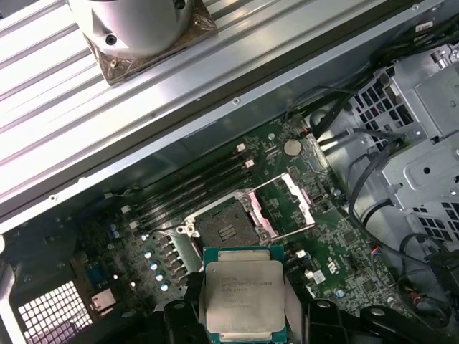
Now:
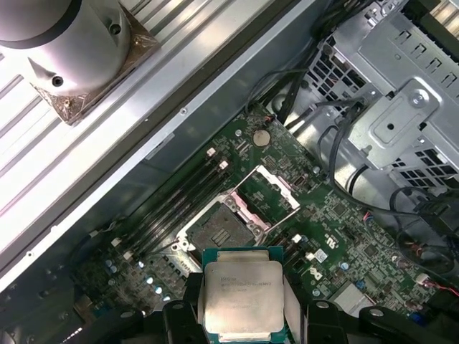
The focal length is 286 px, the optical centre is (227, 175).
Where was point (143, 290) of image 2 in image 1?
[139, 263]
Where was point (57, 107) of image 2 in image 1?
[103, 65]
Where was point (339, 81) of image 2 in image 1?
[385, 112]
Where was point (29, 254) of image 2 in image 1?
[51, 198]
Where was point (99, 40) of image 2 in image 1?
[162, 11]
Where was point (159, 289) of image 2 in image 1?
[154, 265]
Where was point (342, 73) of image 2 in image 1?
[391, 105]
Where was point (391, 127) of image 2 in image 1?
[427, 172]
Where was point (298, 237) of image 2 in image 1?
[303, 253]
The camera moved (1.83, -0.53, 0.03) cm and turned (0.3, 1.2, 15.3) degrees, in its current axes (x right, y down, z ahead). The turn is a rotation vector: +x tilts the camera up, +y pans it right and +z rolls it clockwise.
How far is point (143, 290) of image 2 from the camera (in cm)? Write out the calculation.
Same point in image 1: (139, 263)
Lens distortion: small
Without the rotation = (139, 263) rotated by (-0.3, -1.2, -15.3) degrees = (159, 286)
Shift in x = 159 - 143 = 16 px
Pixels from centre = 159 - 227 = -68 px
Depth = (focal length * move right - pixels from centre * move ahead) / shift = (286 * 1.83 - (-68) * 0.03) / 16 = (523.38 - (-2.04)) / 16 = 525.42 / 16 = 32.8 cm
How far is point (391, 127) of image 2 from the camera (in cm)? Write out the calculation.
Same point in image 1: (427, 172)
Lens distortion: small
Without the rotation = (427, 172) rotated by (-0.3, -1.2, -15.3) degrees = (411, 122)
Shift in x = 411 - 391 = 20 px
Pixels from centre = 411 - 227 = 184 px
Depth = (focal length * move right - pixels from centre * move ahead) / shift = (286 * 1.83 - 184 * 0.03) / 20 = (523.38 - 5.52) / 20 = 517.86 / 20 = 25.9 cm
